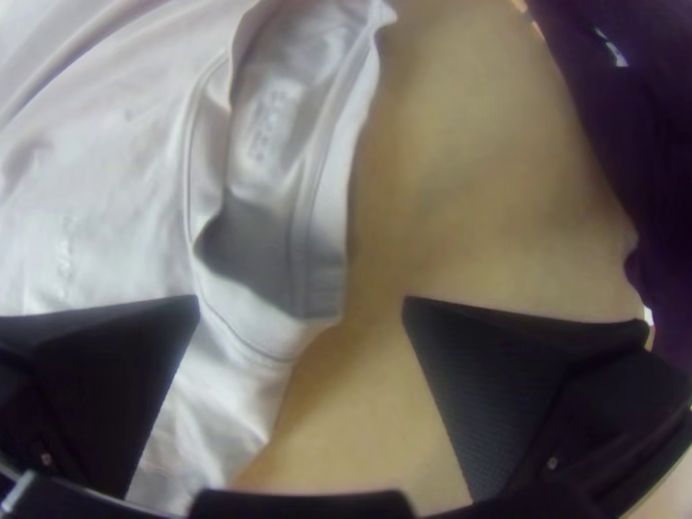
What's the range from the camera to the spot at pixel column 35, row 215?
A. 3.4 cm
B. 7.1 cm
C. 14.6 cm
C.
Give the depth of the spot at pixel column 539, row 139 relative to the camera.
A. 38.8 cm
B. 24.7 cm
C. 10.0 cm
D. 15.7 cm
D.
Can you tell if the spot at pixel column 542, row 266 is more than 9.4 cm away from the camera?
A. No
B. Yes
B.
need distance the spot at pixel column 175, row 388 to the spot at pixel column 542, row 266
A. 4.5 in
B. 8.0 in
B.
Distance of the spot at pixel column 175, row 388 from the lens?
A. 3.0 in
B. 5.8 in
B.
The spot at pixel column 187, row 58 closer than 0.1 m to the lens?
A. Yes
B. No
B.
